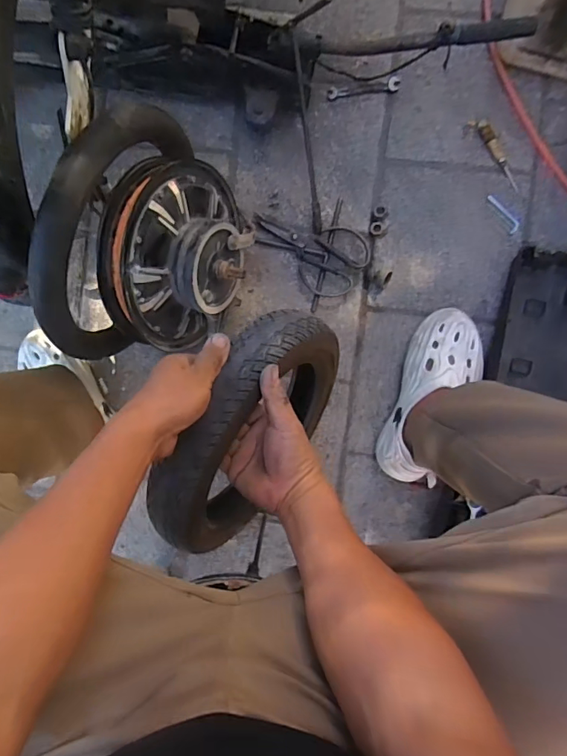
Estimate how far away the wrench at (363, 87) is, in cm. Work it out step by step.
Edge pixels: (326, 97), (400, 84)
True span across the view ≈ 13.1 cm
Span in pixels = √((400 − 326)² + (97 − 84)²) = 75 px
Focal length ≈ 470 px
Depth = focal length × true span / span in pixels = 470 × 13.1 / 75 = 82.1 cm
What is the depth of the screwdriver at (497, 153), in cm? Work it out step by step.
Edge pixels: (479, 121), (519, 193)
True span across the view ≈ 13.9 cm
Span in pixels = √((519 − 479)² + (193 − 121)²) = 82 px
Depth = focal length × true span / span in pixels = 470 × 13.9 / 82 = 79.7 cm
